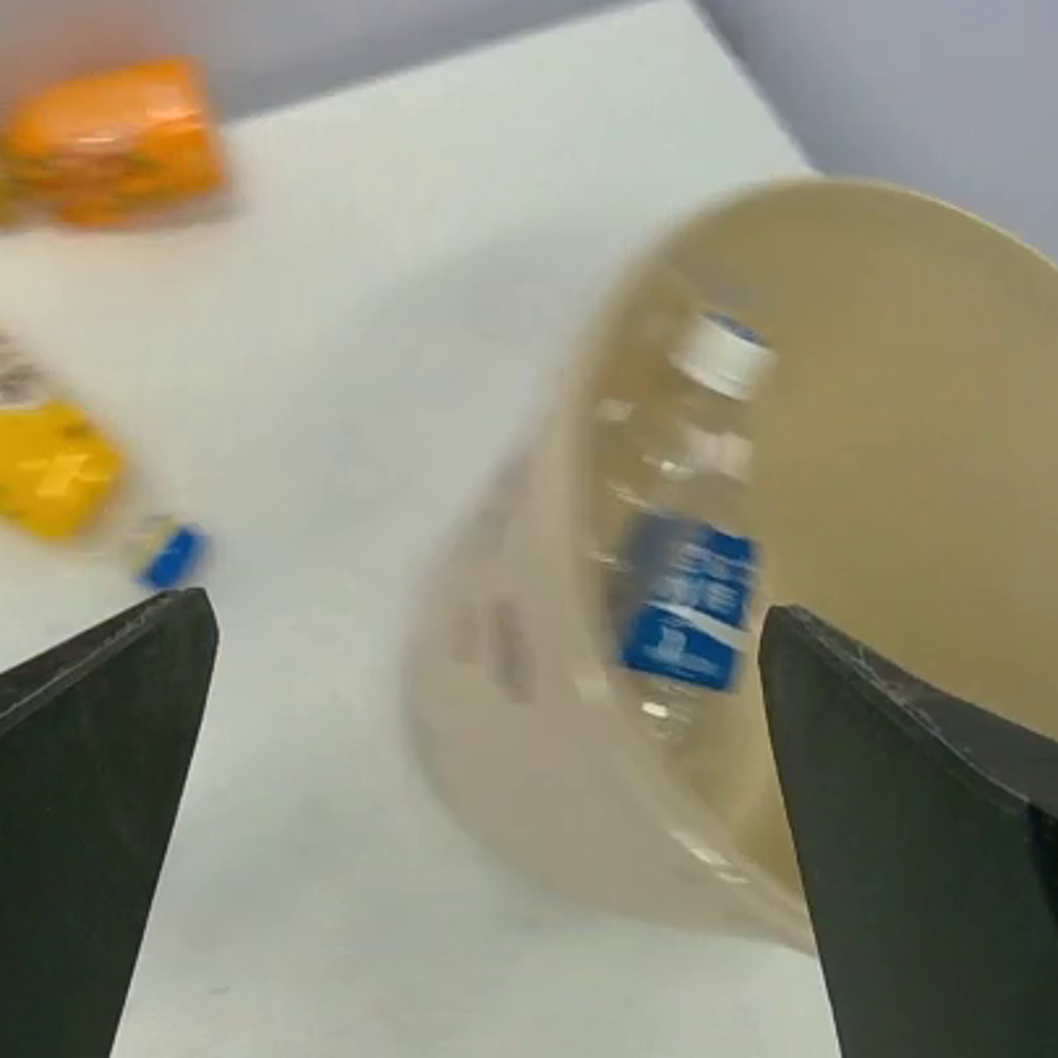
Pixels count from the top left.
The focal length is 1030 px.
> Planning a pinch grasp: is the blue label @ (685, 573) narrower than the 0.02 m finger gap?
no
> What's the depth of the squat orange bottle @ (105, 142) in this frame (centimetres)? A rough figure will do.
I'd estimate 45 cm.
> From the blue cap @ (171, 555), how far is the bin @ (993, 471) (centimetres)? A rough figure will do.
I get 33 cm.
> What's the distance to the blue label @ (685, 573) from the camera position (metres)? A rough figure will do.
It's about 0.43 m away.
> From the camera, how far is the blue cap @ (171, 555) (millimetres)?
Estimated at 429 mm.
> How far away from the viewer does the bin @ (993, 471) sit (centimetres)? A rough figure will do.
The camera is 39 cm from the bin @ (993, 471).
